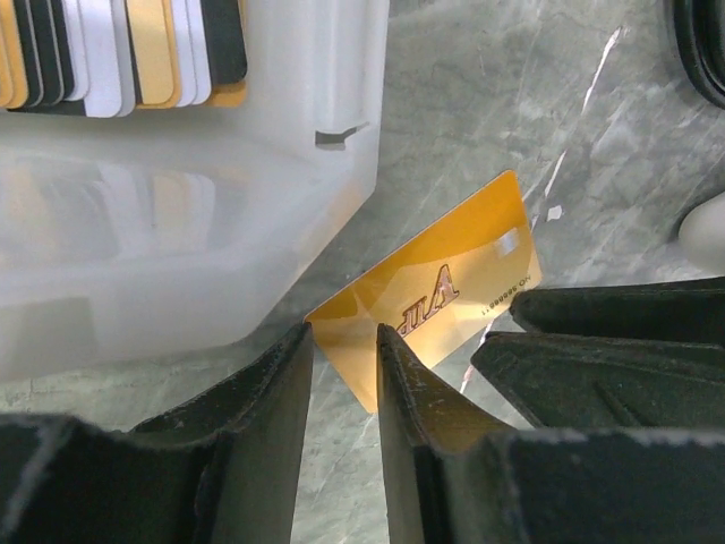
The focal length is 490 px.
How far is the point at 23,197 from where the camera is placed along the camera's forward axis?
5.7 cm

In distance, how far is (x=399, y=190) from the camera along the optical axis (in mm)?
147

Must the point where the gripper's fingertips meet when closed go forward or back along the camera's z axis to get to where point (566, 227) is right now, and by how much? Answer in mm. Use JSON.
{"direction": "forward", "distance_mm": 39}

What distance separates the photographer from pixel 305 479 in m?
0.180

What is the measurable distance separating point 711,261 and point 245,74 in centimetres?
21.3

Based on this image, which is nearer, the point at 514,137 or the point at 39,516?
the point at 39,516

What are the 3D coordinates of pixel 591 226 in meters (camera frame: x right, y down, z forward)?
(0.091, -0.018, 0.194)

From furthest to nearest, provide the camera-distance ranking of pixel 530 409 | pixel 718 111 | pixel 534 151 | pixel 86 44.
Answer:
pixel 718 111, pixel 534 151, pixel 530 409, pixel 86 44

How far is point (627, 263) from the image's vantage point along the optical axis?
216 mm

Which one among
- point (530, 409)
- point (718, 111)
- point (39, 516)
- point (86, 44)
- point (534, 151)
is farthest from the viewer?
point (718, 111)

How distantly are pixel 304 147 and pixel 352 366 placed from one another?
102mm

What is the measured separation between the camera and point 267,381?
3.77 inches

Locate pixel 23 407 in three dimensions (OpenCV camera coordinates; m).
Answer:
(-0.086, 0.034, 0.122)

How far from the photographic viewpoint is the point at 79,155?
0.252ft

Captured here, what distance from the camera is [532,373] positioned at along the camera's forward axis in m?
0.141

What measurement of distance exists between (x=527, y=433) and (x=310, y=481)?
16.4 cm

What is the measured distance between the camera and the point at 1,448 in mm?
33

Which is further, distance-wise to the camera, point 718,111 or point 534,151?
point 718,111

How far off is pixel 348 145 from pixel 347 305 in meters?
0.083

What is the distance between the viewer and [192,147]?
85 millimetres

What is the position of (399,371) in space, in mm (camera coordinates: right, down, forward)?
(8, 20, 101)

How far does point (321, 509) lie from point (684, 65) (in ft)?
0.692

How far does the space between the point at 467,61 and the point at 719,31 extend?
0.301ft

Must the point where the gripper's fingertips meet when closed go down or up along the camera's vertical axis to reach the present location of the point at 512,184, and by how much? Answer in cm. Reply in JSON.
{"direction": "up", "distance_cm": 4.8}

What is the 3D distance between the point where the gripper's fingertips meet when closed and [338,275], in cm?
1.7

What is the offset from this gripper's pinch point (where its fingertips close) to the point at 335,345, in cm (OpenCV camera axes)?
(-0.3, 0.5, 1.1)

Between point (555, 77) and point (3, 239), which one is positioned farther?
point (555, 77)
